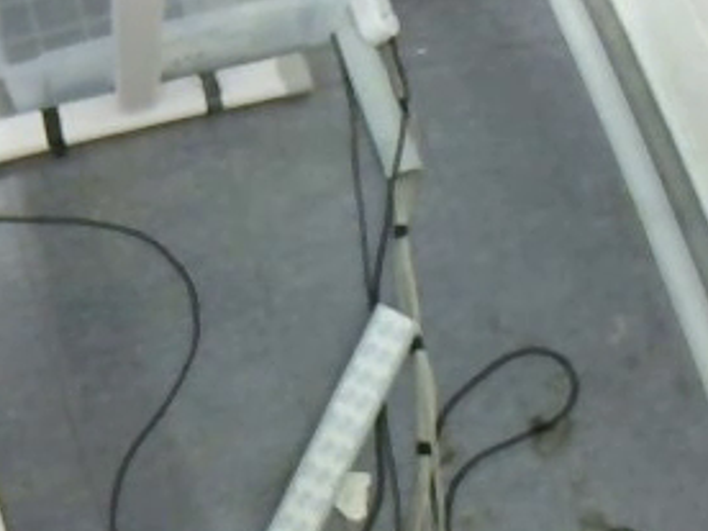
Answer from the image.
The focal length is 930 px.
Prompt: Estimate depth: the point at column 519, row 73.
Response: 142.5 cm

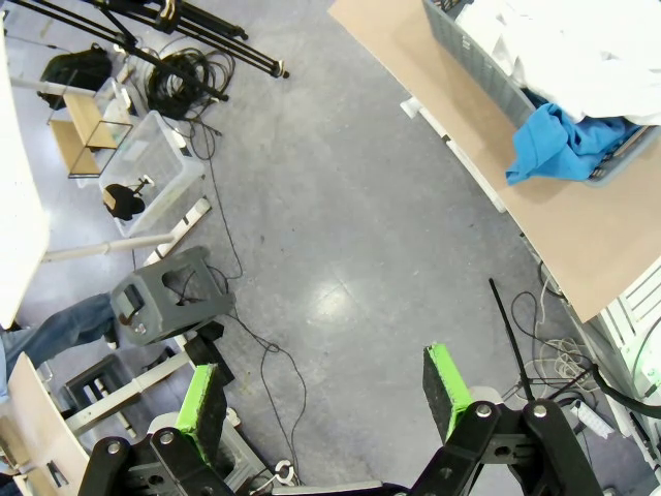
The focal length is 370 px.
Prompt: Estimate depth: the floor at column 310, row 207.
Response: 146.9 cm

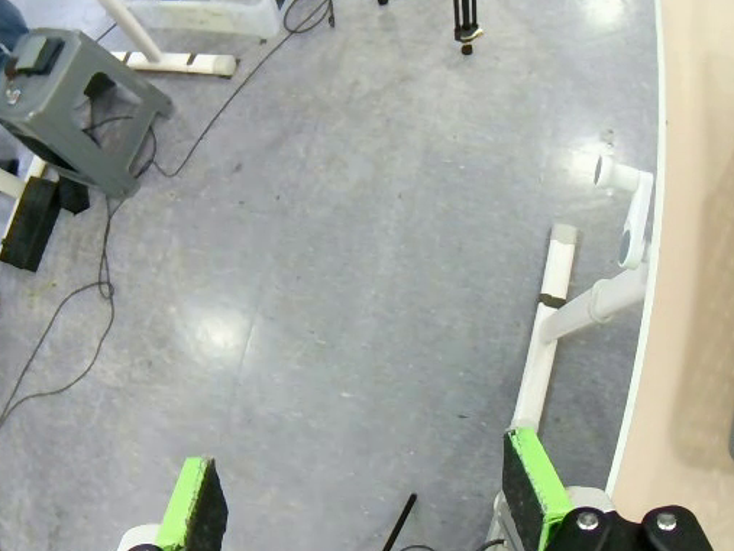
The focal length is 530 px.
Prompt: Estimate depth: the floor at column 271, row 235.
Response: 128.1 cm

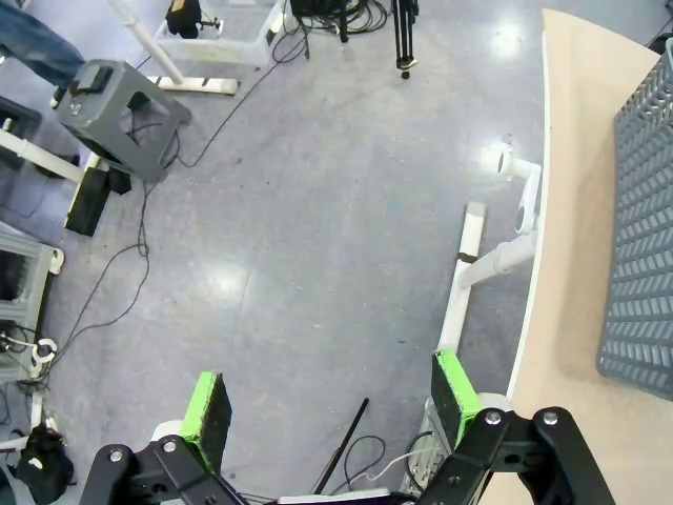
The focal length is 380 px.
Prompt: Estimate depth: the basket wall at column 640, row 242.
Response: 24.2 cm

